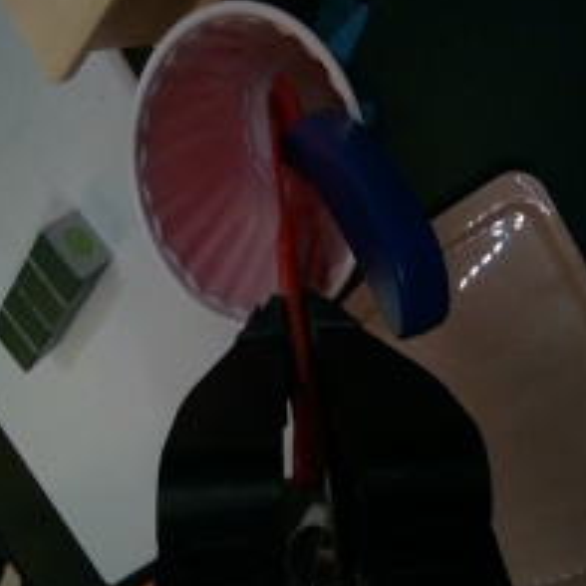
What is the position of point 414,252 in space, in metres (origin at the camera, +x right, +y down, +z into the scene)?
(0.034, -0.009, 0.134)

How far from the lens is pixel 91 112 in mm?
315

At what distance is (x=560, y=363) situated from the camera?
290mm

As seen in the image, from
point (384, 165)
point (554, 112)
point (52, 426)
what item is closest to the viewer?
point (384, 165)

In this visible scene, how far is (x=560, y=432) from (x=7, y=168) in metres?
0.412

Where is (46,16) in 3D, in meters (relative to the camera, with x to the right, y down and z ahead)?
(-0.101, -0.085, 0.183)

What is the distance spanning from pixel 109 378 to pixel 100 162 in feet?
0.442

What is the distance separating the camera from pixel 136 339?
1.191 feet

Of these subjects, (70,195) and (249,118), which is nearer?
(249,118)

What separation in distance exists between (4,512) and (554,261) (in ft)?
1.702

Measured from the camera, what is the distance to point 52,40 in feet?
0.605

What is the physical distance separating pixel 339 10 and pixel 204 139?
95 millimetres

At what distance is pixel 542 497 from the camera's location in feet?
1.047

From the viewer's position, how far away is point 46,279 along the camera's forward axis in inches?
12.73

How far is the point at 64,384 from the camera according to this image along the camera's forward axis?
39.3cm

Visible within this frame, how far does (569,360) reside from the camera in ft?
0.945

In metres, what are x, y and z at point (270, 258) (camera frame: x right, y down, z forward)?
(-0.013, -0.014, 0.256)

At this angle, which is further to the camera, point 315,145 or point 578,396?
point 578,396

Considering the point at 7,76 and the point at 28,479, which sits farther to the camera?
the point at 28,479

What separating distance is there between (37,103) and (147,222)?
174 millimetres

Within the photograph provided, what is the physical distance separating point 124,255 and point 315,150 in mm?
228

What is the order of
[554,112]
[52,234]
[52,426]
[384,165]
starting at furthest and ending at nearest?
[52,426]
[52,234]
[554,112]
[384,165]

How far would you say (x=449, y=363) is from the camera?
307 mm
